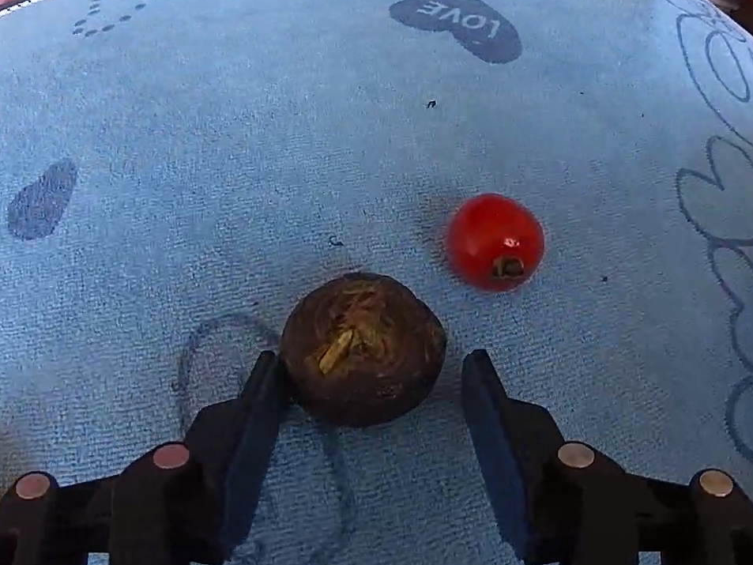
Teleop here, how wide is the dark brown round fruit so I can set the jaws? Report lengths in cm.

3.9

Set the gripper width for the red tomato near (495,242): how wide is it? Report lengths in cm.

2.8

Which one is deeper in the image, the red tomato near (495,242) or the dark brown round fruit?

red tomato

